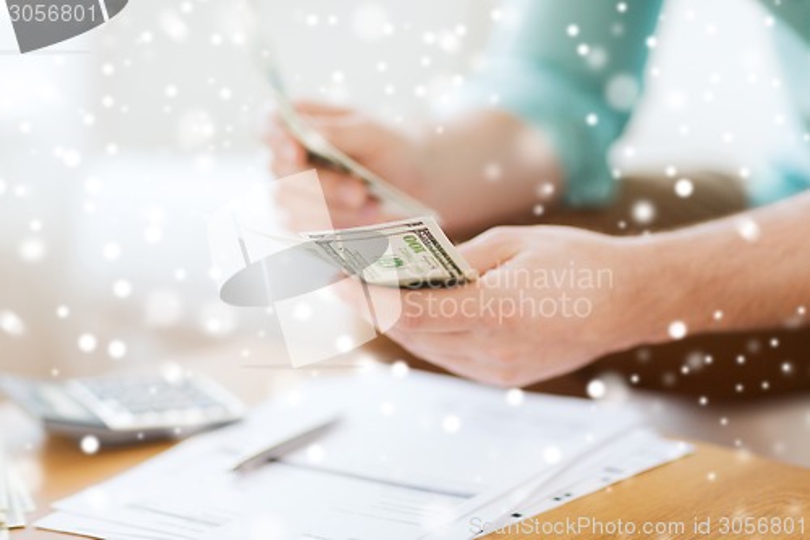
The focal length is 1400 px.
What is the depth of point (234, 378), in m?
0.872
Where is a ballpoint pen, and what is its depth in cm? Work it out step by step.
Position in the image: (285, 446)
Endpoints: (232, 469), (339, 420)
Apparent span = sqrt((339 - 232)**2 + (469 - 420)**2) = 118 px
True span ~ 6.2 cm
Distance from the camera = focal length * true span / apparent span = 1400 * 6.2 / 118 = 73.6 cm
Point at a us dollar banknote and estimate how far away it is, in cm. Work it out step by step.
Position in the image: (396, 253)
Endpoints: (302, 235), (475, 271)
Apparent span = sqrt((475 - 302)**2 + (271 - 235)**2) = 177 px
True span ~ 8.7 cm
Distance from the camera = focal length * true span / apparent span = 1400 * 8.7 / 177 = 68.8 cm
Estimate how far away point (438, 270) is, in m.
0.692
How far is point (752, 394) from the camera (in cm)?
91.3
